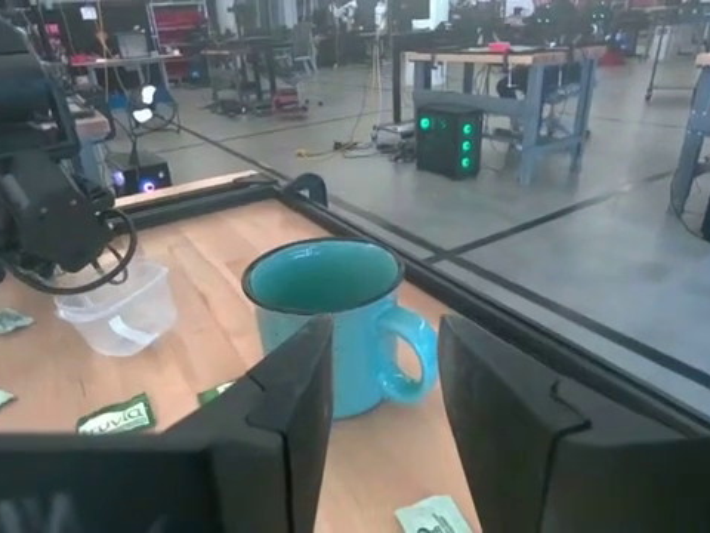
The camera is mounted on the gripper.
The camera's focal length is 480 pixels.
* **lens-to-mug @ x=357, y=353 distance:** 0.32m
* **Distance (point x=673, y=71, the mug @ x=357, y=353):** 5.57m
* **measured distance point x=27, y=113 to point x=607, y=197:** 3.28m
* **distance camera to point x=607, y=197:** 3.07m
